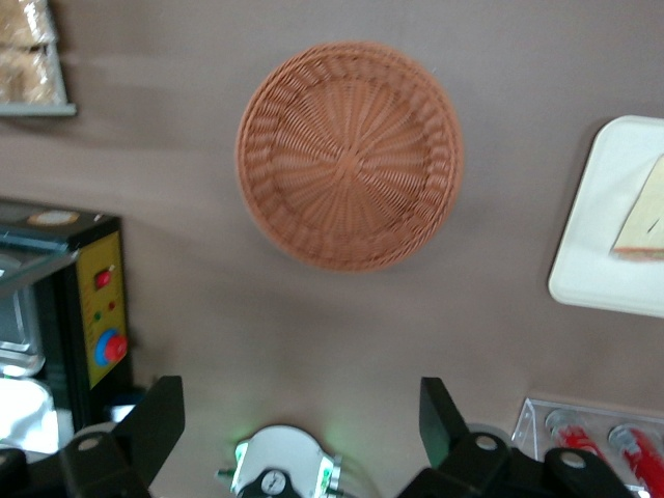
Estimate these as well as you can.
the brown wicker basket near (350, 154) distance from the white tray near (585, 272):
0.384 meters
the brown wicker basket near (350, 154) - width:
0.287 meters
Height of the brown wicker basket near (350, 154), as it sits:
0.061 meters
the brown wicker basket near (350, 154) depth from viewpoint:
0.555 meters
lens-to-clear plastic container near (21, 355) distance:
0.599 meters
